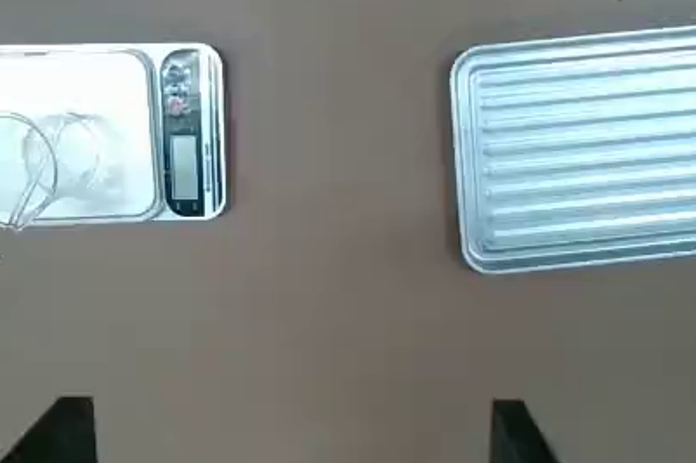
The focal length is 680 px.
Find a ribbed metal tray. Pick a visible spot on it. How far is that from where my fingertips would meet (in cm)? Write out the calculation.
Where the fingertips would meet: at (297, 410), depth ≈ 15.6 cm
Ribbed metal tray: at (601, 146), depth ≈ 58.7 cm
Ahead = object depth - fingertip depth = 58.7 - 15.6 = 43.1 cm
Right of the fingertips ≈ 24.3 cm
Down from the fingertips ≈ -9.0 cm
Straight-line distance = sqrt(ahead^2 + right^2 + down^2) = sqrt(43.1^2 + 24.3^2 + (-9.0)^2) = 50.3 cm
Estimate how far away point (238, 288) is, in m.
0.602
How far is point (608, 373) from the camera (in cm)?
62.0
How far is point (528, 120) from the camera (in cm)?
58.0
